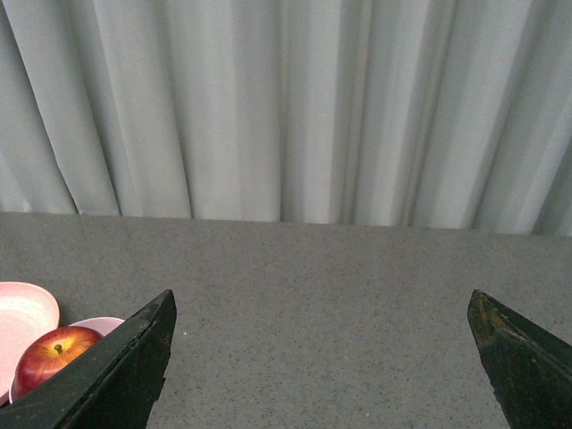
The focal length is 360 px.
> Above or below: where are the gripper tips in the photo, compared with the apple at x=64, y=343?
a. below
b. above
b
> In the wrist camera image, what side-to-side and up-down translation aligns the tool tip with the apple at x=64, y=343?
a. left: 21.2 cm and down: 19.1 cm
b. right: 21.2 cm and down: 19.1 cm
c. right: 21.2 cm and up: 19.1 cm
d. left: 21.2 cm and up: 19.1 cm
a
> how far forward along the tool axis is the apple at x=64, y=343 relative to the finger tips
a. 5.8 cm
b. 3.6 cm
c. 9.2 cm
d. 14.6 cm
d
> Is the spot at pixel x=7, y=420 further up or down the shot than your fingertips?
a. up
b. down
b
